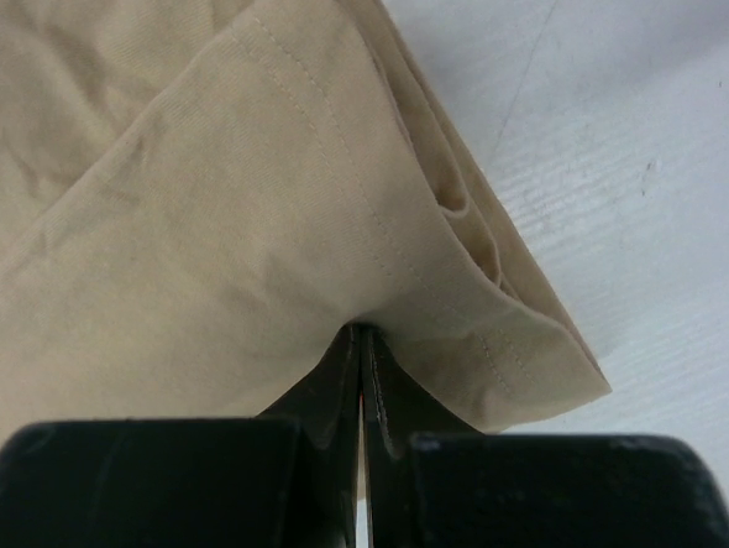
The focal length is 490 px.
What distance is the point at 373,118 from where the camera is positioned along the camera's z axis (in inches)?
4.51

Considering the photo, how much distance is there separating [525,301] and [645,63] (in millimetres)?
65

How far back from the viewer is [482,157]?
0.128 m

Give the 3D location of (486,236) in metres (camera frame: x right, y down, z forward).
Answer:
(0.031, -0.009, 0.124)

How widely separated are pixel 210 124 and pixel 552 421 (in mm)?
131

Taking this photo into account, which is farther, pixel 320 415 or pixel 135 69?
pixel 135 69

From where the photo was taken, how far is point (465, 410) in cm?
14.3

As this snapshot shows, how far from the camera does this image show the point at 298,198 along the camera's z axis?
0.406 feet

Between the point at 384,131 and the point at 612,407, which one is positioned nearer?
the point at 384,131

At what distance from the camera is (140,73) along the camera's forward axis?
12.0 centimetres

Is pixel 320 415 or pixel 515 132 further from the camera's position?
pixel 515 132

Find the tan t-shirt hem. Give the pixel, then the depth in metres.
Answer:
(209, 186), 0.128 metres

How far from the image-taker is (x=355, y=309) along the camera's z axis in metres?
0.132

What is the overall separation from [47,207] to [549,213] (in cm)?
13.8

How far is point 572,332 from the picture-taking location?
13.7 cm

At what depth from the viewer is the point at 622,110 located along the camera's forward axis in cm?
12.0

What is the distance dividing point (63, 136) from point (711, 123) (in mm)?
165

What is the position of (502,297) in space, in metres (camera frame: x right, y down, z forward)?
(0.036, 0.006, 0.126)
